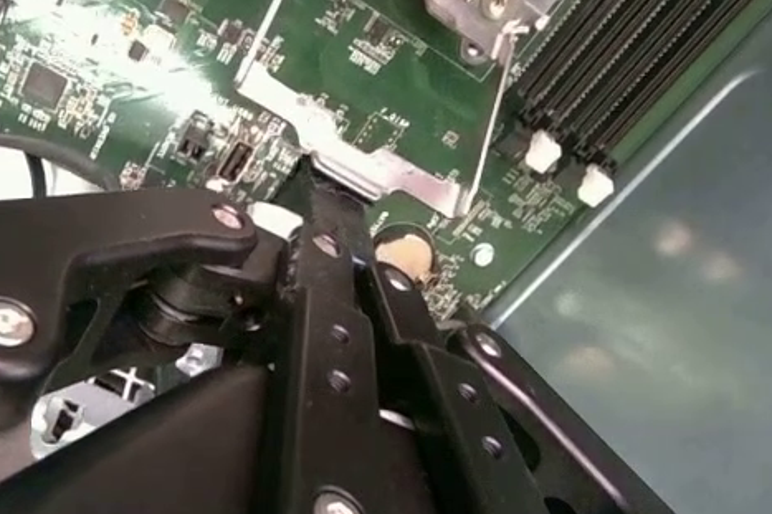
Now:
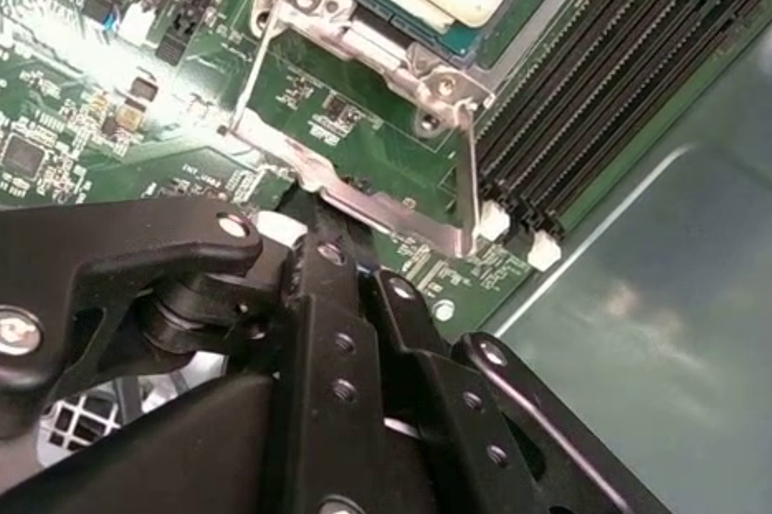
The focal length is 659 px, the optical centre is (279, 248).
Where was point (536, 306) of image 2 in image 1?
[578, 252]
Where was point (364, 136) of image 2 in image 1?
[407, 62]
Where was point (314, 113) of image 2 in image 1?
[355, 37]
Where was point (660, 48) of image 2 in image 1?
out of view
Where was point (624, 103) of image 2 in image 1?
[682, 26]
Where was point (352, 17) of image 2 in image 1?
out of view
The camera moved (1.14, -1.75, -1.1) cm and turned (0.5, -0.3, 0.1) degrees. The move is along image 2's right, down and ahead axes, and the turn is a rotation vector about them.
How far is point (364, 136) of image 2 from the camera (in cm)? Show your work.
In image 1: (407, 62)
Lens distortion: small
Corrected for the turn = (407, 62) rotated by (-0.5, 0.3, -0.1) degrees = (410, 68)
Shift in y = 68 - 136 = -68 px
Pixels from centre = 68 - 248 = -180 px
Depth = (focal length * move down - pixels from centre * move ahead) / shift = (659 * (-1.75) - (-180) * (-1.1)) / (-68) = (-1153.25 - 198) / (-68) = -1351.25 / (-68) = 19.9 cm
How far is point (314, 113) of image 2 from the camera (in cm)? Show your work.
In image 1: (355, 37)
Lens distortion: small
Corrected for the turn = (355, 37) rotated by (-0.5, 0.3, -0.1) degrees = (358, 43)
Shift in y = 43 - 113 = -70 px
Pixels from centre = 43 - 248 = -205 px
Depth = (focal length * move down - pixels from centre * move ahead) / shift = (659 * (-1.75) - (-205) * (-1.1)) / (-70) = (-1153.25 - 225.5) / (-70) = -1378.75 / (-70) = 19.7 cm
